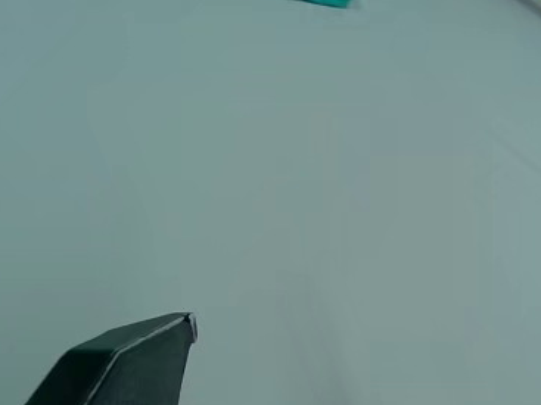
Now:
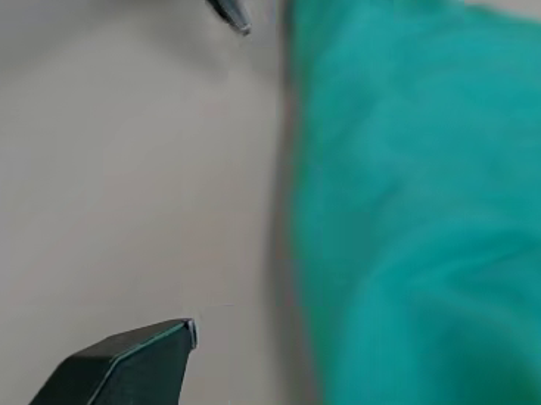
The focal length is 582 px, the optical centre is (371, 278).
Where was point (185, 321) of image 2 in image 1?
on the gripper
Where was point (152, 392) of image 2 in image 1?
on the gripper
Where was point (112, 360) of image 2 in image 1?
on the gripper
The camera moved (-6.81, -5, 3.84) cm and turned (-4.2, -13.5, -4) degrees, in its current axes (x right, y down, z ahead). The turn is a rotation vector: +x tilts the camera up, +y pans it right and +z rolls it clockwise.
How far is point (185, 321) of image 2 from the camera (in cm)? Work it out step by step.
Match in image 1: it moves with the camera, so can't triangulate
Depth ≈ 9.8 cm
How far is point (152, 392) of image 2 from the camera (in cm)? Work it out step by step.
Match in image 1: it moves with the camera, so can't triangulate
Depth ≈ 8.4 cm
